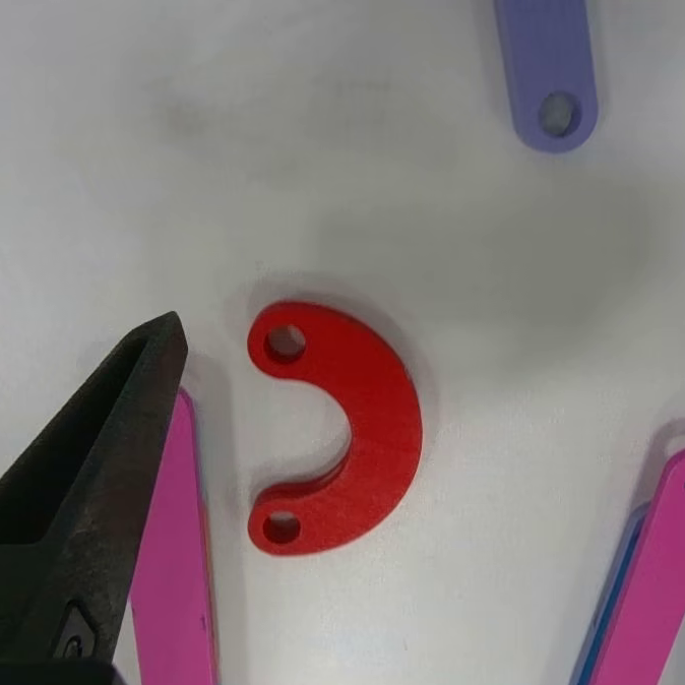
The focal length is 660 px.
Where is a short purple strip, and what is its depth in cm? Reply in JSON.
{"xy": [546, 71], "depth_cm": 14.3}
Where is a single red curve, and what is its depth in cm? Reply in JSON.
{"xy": [387, 426], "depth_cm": 16.8}
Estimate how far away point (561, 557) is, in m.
0.191
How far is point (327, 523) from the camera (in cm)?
17.4
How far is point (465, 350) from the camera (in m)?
0.169
